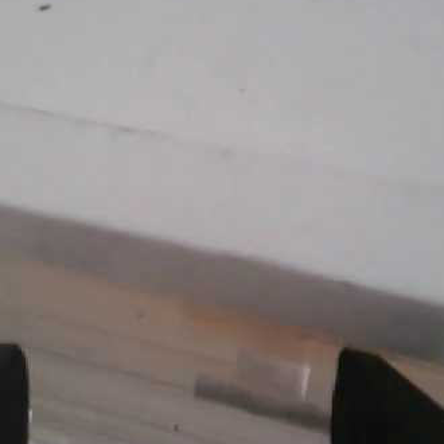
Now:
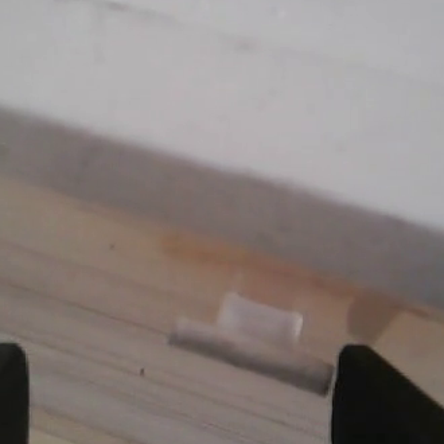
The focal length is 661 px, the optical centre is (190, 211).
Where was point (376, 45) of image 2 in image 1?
[330, 143]
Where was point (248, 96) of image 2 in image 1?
[229, 192]
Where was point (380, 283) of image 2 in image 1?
[348, 334]
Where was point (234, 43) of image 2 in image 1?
[218, 150]
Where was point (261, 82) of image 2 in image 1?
[239, 181]
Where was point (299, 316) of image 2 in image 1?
[307, 368]
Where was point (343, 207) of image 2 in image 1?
[306, 276]
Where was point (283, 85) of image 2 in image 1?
[256, 182]
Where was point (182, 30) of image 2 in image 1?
[177, 143]
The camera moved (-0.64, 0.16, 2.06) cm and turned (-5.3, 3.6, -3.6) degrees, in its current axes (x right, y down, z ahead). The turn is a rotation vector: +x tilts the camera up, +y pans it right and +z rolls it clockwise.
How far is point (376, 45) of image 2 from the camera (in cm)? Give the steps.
In image 1: (330, 143)
Lens distortion: small
With the camera's turn undone = (330, 143) rotated by (5.3, -3.6, 3.6) degrees = (295, 89)
Parallax in x = 295 − 376 = -81 px
Pixels from centre = 295 − 190 = 105 px
Depth = (focal length × move right − pixels from centre × move ahead) ÷ parallax = (661 × (-0.64) − 105 × 2.06) ÷ (-81) = (-423.04 − 216.3) ÷ (-81) = -639.34 ÷ (-81) = 7.9 cm
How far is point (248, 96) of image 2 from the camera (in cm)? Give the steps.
In image 1: (229, 192)
Lens distortion: small
With the camera's turn undone = (229, 192) rotated by (5.3, -3.6, 3.6) degrees = (191, 132)
Parallax in x = 191 − 248 = -57 px
Pixels from centre = 191 − 190 = 1 px
Depth = (focal length × move right − pixels from centre × move ahead) ÷ parallax = (661 × (-0.64) − 1 × 2.06) ÷ (-57) = (-423.04 − 2.06) ÷ (-57) = -425.1 ÷ (-57) = 7.5 cm
